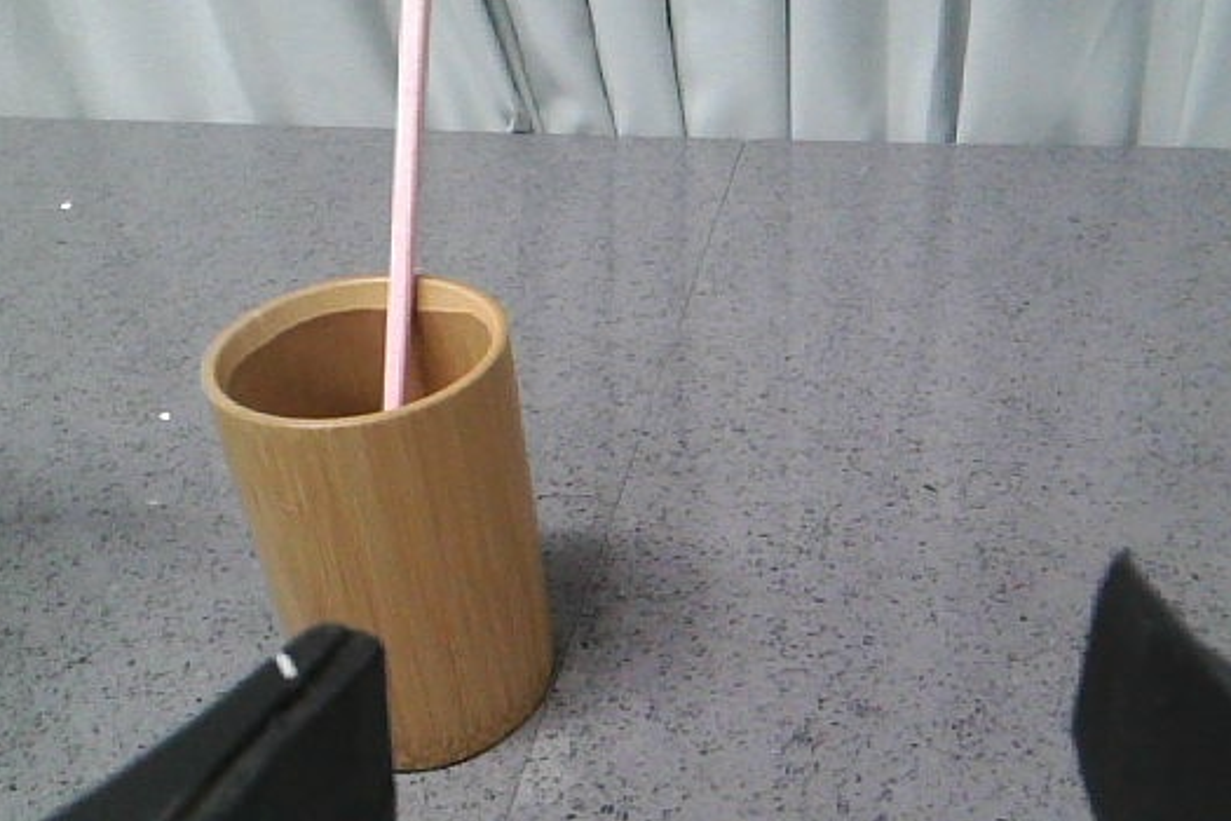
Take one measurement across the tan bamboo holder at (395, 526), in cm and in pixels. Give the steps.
True size ≈ 15.0 cm
Edge pixels: (333, 283), (483, 749)
Apparent size = sqrt((483 - 333)^2 + (749 - 283)^2) = 490 px
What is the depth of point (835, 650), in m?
0.392
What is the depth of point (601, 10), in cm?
74.6
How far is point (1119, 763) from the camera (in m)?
0.104
